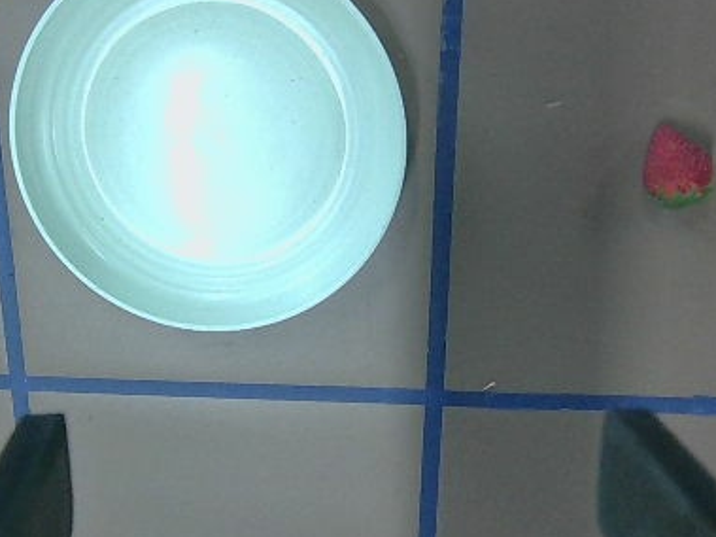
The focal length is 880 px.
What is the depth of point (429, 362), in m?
0.483
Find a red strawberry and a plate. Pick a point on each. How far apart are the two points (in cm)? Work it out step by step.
Red strawberry: pixel (677, 176), depth ≈ 41.3 cm
Plate: pixel (206, 129), depth ≈ 45.1 cm
Offset across the image ≈ 22.4 cm
Depth offset = 45.1 - 41.3 = 3.8 cm
Distance = sqrt(offset across the image^2 + depth offset^2) = sqrt(22.4^2 + 3.8^2) = 22.7 cm
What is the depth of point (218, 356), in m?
0.495
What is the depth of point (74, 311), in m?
0.496
